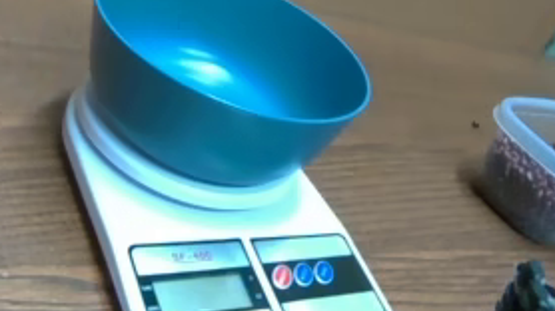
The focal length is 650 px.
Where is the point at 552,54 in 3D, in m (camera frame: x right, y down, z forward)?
(0.441, -0.166, 1.098)

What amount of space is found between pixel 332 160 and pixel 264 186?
0.490 ft

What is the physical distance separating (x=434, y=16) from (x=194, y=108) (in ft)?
2.15

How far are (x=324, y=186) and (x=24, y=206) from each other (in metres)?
0.22

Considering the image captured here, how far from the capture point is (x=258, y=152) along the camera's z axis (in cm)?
33.0

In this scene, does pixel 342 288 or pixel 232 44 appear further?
pixel 232 44

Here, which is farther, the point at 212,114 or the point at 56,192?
the point at 56,192

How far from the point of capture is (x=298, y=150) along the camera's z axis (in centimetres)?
33.9

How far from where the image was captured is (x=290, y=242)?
375mm

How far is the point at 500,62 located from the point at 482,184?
1.346 feet

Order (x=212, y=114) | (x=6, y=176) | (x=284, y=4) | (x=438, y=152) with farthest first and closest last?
(x=438, y=152) → (x=284, y=4) → (x=6, y=176) → (x=212, y=114)

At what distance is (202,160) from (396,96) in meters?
0.38

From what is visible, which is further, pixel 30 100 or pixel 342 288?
pixel 30 100

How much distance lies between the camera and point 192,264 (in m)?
0.33

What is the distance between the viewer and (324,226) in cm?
40.1

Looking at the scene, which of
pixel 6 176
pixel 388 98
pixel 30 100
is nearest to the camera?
pixel 6 176

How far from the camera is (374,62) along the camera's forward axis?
729 mm

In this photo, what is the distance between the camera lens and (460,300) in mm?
442

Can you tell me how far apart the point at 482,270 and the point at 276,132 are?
0.23m

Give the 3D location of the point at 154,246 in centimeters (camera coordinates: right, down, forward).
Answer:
(-6.1, 4.5, 32.3)

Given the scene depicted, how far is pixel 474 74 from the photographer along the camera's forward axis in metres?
0.84

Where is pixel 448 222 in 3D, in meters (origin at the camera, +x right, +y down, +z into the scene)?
(0.125, 0.048, 0.513)

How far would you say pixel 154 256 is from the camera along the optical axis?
0.32 m
